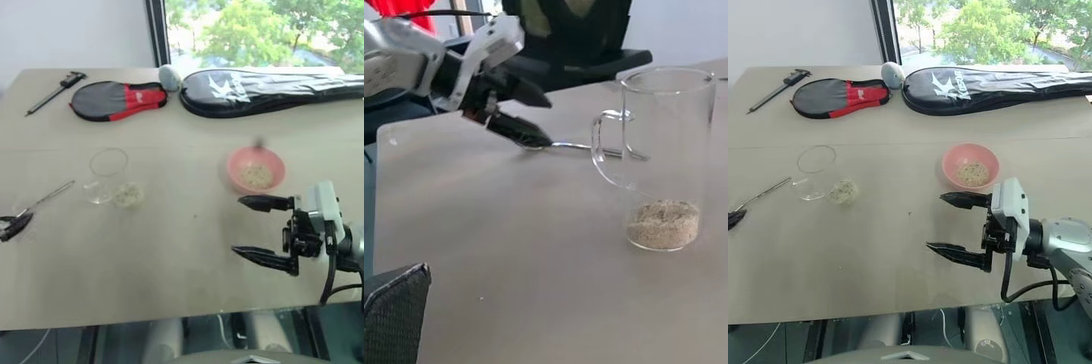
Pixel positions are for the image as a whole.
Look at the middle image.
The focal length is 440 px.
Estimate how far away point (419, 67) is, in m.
0.410
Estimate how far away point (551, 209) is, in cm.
39.5
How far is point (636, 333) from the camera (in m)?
0.263
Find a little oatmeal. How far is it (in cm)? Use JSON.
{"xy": [664, 223], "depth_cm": 32.7}
